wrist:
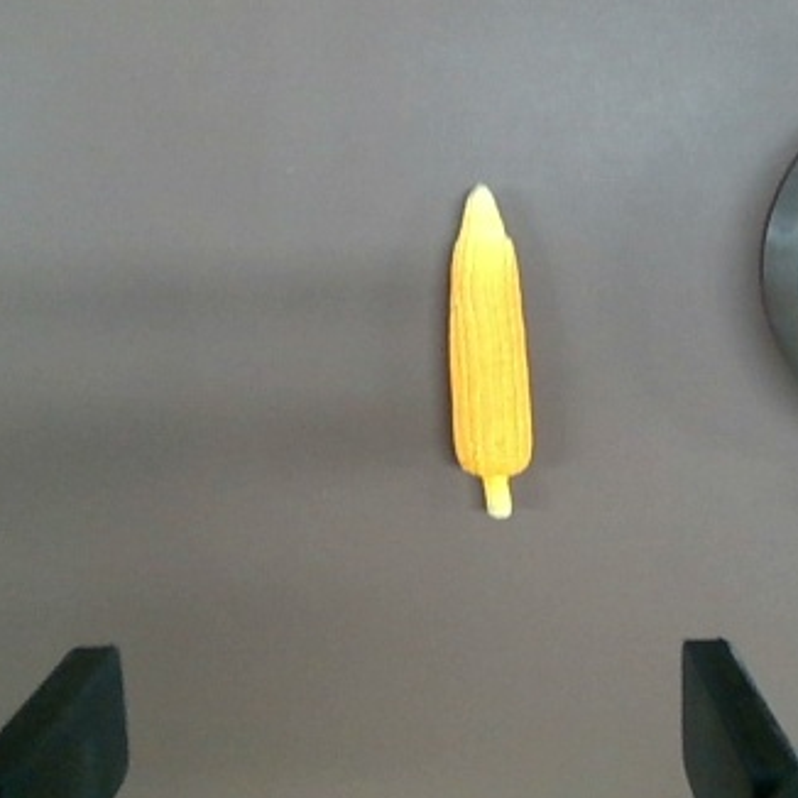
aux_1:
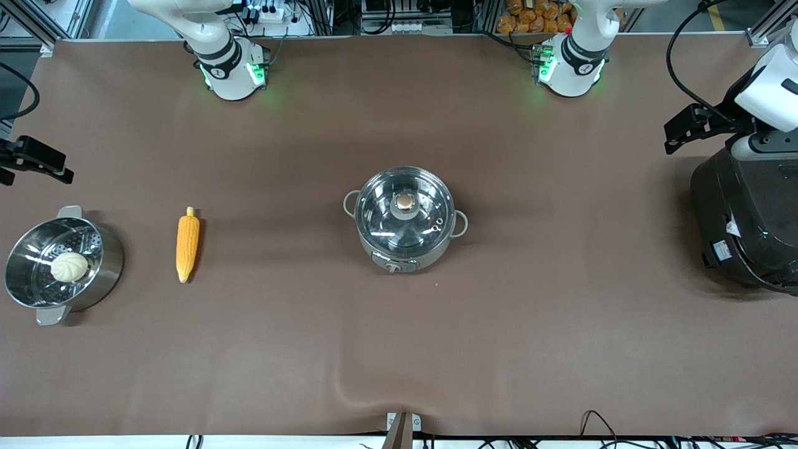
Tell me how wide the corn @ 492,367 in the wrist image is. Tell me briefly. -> The real width of the corn @ 492,367 in the wrist image is roughly 48mm.
